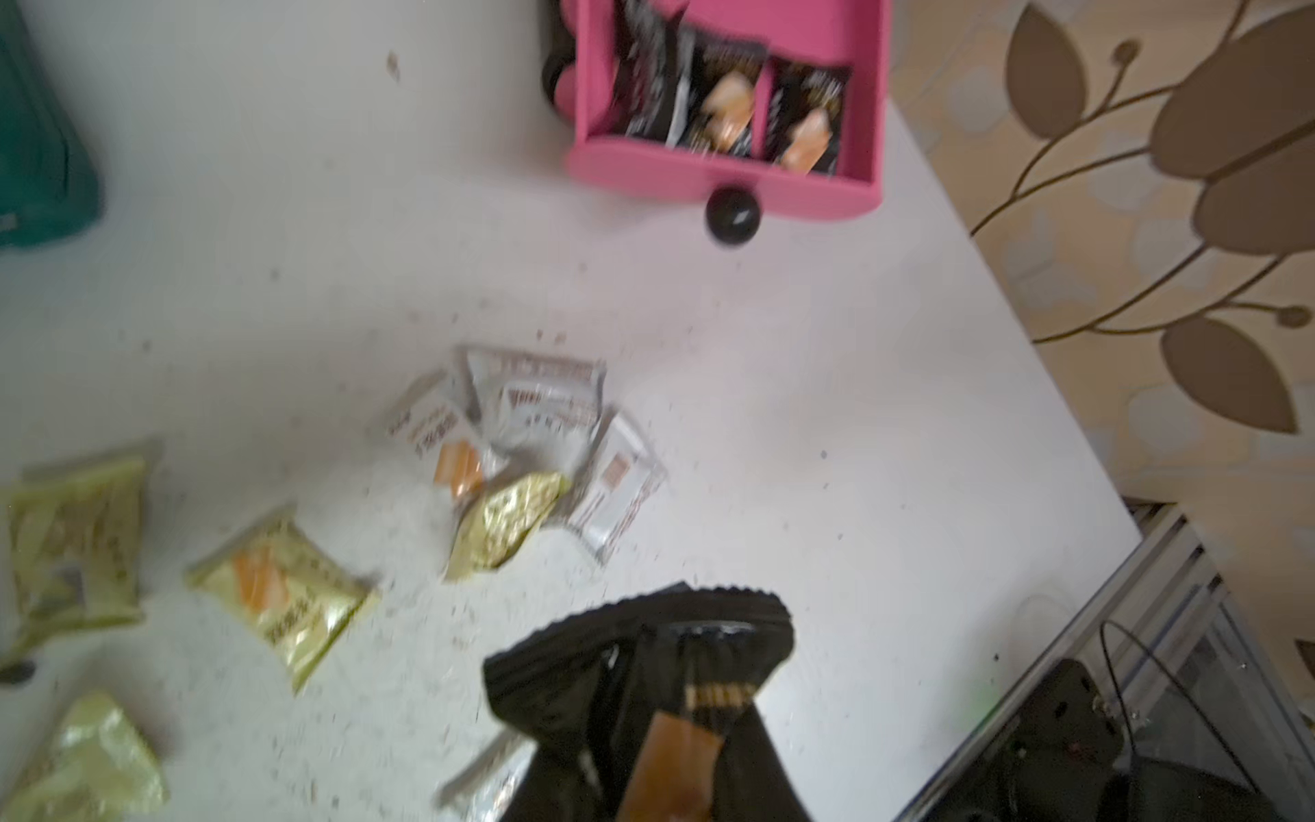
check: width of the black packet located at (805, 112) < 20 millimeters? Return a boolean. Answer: false
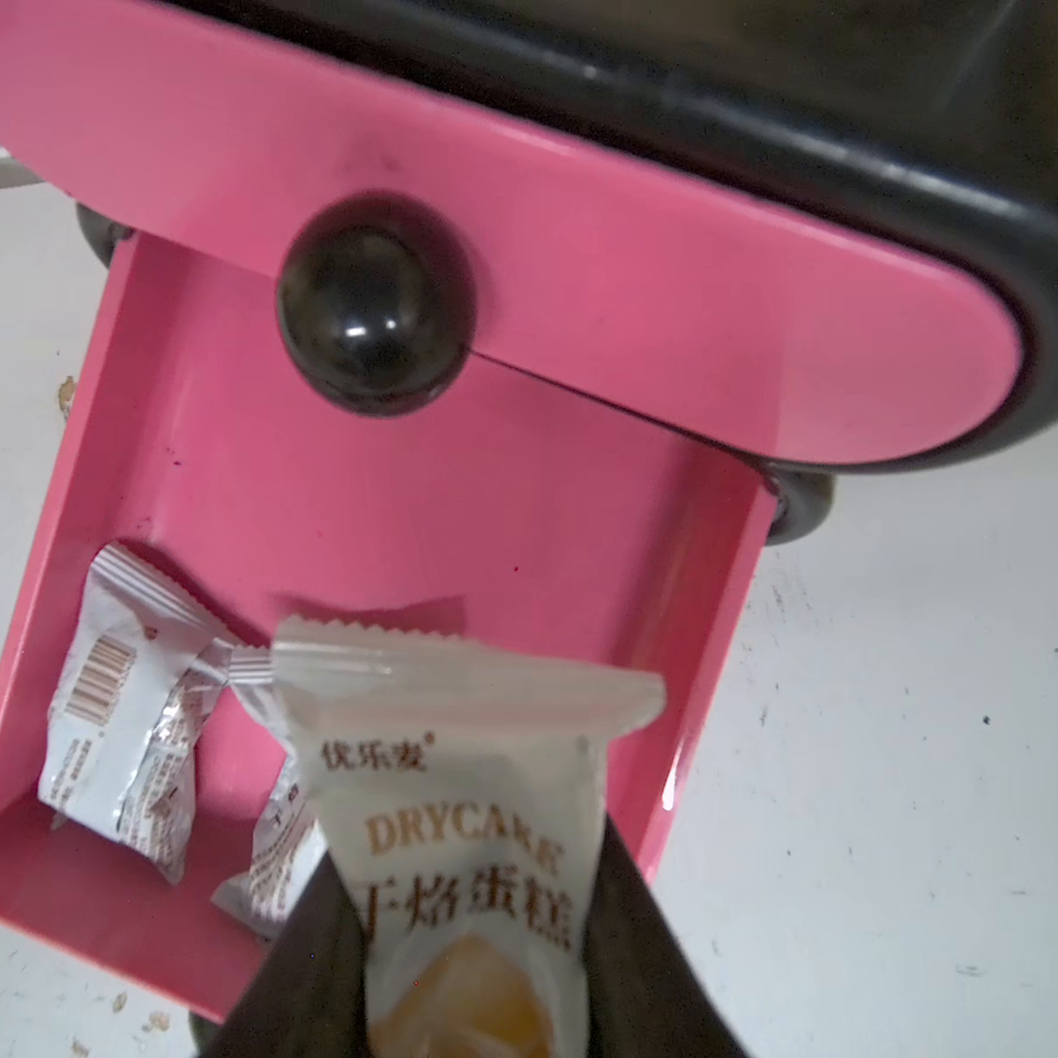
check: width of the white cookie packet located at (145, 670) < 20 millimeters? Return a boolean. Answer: false
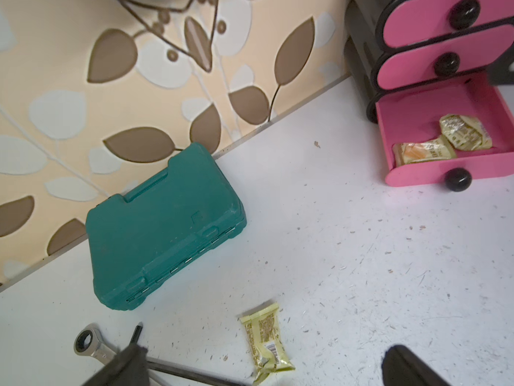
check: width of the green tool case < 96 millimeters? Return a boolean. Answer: false
